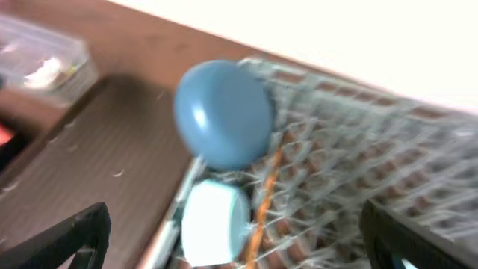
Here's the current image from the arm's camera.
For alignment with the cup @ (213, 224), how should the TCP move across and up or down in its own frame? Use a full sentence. Lining up the fingers on the cup @ (213, 224) means moving them 2.9 cm left and 15.1 cm down.
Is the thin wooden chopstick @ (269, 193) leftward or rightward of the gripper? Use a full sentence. Horizontally, the thin wooden chopstick @ (269, 193) is offset from the gripper to the right.
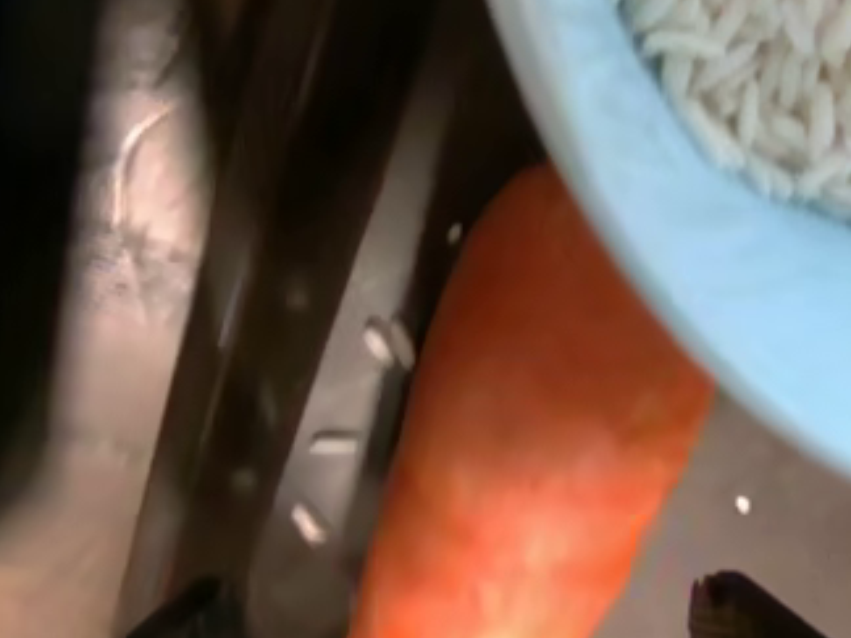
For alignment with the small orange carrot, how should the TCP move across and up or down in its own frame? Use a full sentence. Lining up the fingers on the small orange carrot means moving them 0.5 cm right and 2.0 cm up.
